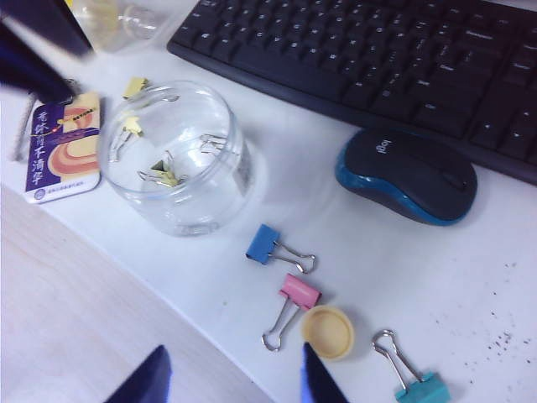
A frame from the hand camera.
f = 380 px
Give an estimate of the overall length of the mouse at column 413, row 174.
9.4cm
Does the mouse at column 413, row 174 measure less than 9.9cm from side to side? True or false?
true
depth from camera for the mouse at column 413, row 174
25.3cm
